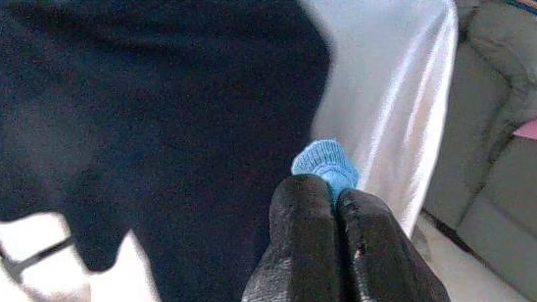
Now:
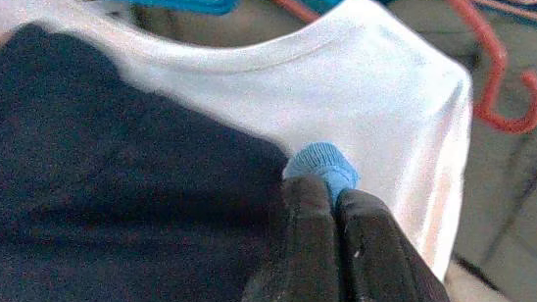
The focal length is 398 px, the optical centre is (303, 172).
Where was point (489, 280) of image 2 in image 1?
[462, 243]
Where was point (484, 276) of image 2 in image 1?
[457, 239]
